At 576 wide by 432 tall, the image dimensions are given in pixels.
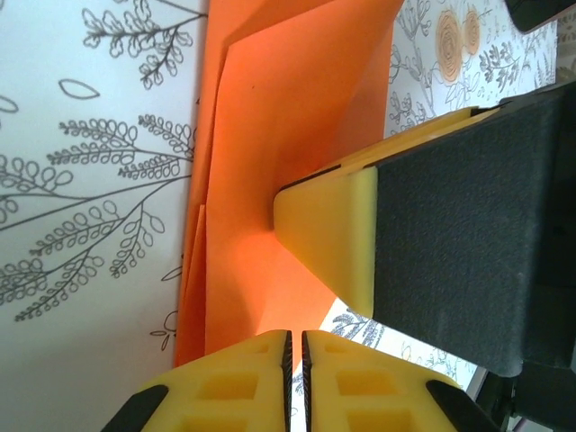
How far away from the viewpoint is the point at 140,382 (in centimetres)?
8.5

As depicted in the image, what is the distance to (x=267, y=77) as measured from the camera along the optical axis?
0.10m

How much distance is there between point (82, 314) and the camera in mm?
75

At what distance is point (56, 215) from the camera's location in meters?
0.07

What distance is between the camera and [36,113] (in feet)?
0.22

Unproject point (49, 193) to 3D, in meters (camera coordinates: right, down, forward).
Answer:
(-0.048, -0.004, 0.069)

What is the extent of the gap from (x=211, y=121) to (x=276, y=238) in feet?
0.14

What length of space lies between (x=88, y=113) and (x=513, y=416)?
42.7 centimetres

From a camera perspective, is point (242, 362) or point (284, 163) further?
point (284, 163)

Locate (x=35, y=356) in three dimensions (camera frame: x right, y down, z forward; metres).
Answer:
(-0.051, 0.028, 0.069)

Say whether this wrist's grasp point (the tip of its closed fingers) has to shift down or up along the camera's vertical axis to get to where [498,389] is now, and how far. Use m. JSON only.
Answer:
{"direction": "down", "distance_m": 0.126}

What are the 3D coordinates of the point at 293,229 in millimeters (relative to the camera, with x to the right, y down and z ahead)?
(1, 4, 98)

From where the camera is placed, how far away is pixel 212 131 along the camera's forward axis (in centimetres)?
9.2

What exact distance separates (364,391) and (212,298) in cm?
4.6

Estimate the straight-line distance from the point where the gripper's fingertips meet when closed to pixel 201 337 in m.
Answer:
0.03

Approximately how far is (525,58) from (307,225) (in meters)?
0.35

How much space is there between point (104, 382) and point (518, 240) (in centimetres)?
9.3

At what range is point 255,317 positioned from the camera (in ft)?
0.35

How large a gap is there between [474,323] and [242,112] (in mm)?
77

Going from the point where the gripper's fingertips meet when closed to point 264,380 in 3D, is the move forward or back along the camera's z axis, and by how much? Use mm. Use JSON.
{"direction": "back", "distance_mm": 28}

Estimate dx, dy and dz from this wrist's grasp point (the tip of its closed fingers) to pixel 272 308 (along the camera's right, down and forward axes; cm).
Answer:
(-0.8, -0.4, 2.1)

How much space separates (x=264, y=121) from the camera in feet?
0.33

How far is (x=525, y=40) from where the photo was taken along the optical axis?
12.64 inches

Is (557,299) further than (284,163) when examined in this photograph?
No
